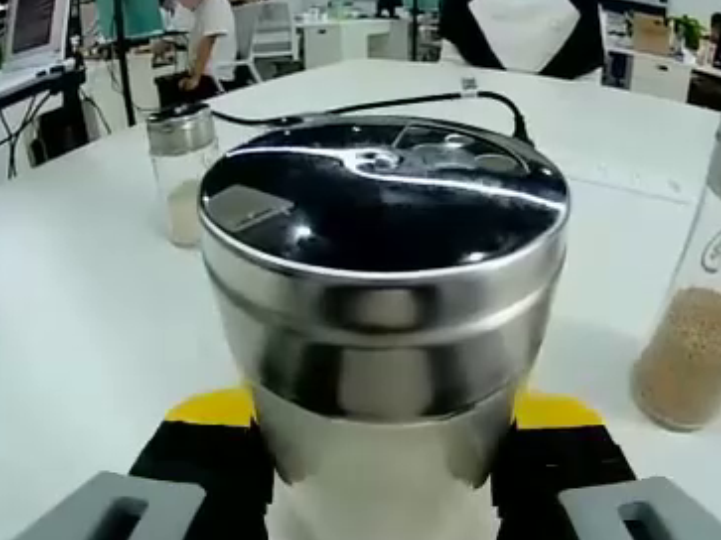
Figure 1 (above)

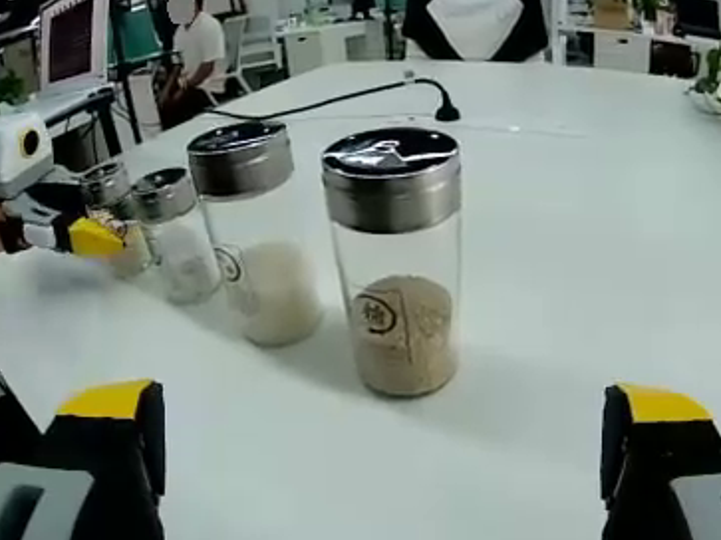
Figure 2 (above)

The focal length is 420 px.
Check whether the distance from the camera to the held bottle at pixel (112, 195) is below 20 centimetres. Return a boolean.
False
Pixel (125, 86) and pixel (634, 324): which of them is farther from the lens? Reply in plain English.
Pixel (125, 86) is further away.
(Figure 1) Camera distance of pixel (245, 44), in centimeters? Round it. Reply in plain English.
Its depth is about 214 centimetres.
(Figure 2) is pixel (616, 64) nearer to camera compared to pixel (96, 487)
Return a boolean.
False
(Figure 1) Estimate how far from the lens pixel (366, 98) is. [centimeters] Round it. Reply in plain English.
61 centimetres or so.
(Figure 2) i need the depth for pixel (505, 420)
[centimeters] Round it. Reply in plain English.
It's roughly 18 centimetres from the lens.
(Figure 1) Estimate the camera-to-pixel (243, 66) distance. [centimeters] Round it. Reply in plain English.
It's roughly 217 centimetres from the lens.
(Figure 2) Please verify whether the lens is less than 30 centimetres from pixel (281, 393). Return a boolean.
True
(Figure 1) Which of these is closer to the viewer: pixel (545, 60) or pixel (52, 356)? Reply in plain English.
Pixel (52, 356) is the nearer one.
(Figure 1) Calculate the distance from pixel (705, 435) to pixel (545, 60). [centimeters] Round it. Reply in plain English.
My estimate is 108 centimetres.
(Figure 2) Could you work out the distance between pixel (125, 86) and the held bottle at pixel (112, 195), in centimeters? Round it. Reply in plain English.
Approximately 179 centimetres.
